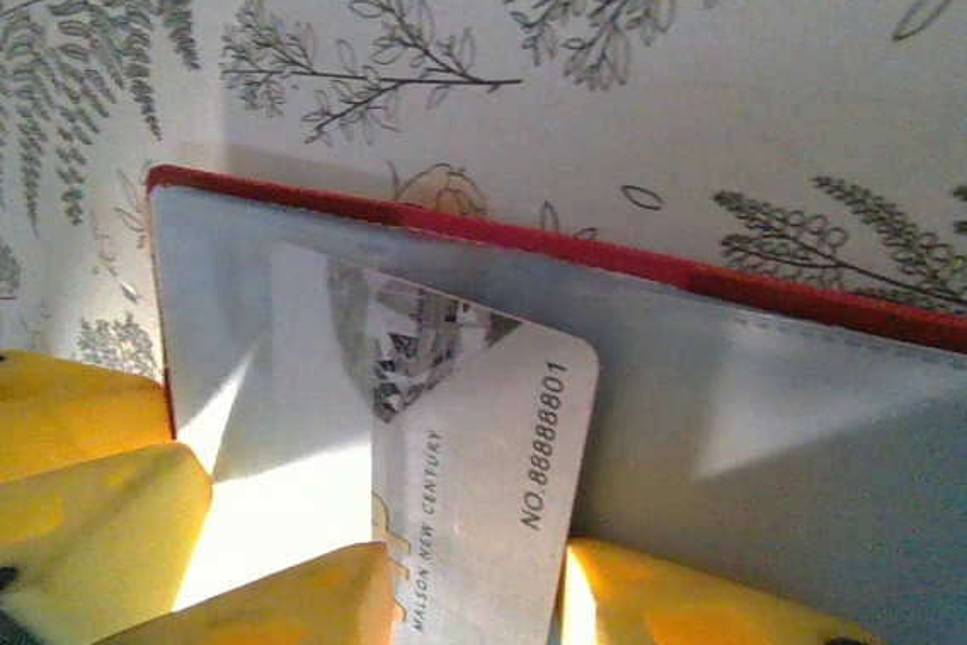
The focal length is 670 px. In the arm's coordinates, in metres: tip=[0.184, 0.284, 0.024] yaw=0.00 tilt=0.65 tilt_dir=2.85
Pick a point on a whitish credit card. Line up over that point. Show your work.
Whitish credit card: at (497, 458)
Spot straight below the gripper: (476, 574)
Error right in the image ≈ 0.005 m
Error up in the image ≈ 0.020 m
Image right, in the arm's axes = (cos(yaw), sin(yaw)) = (cos(0.00), sin(0.00)) = (1.000, 0.000)
Image up, in the arm's axes = (-sin(yaw), cos(yaw)) = (0.000, 1.000)
Move = error right × image right + error up × image up = 0.005 × (1.000, 0.000) + 0.020 × (0.000, 1.000) = (0.005, 0.020) m
Target = tip + move = (0.184, 0.284) + (0.005, 0.020) = (0.189, 0.304) m
Distance to move = √(0.005² + 0.020²) = 0.021 m
Lined up already (within 0.02 m)? 0.021 ≥ 0.02, so no
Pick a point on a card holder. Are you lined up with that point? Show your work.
Card holder: at (600, 262)
Spot straight below the gripper: (476, 574)
Error right in the image ≈ 0.014 m
Error up in the image ≈ 0.045 m
Image right, in the arm's axes = (cos(yaw), sin(yaw)) = (cos(0.00), sin(0.00)) = (1.000, 0.000)
Image up, in the arm's axes = (-sin(yaw), cos(yaw)) = (0.000, 1.000)
Move = error right × image right + error up × image up = 0.014 × (1.000, 0.000) + 0.045 × (0.000, 1.000) = (0.014, 0.045) m
Target = tip + move = (0.184, 0.284) + (0.014, 0.045) = (0.198, 0.329) m
Distance to move = √(0.014² + 0.045²) = 0.047 m
Lined up (within 0.02 m)? 0.047 ≥ 0.02, so no
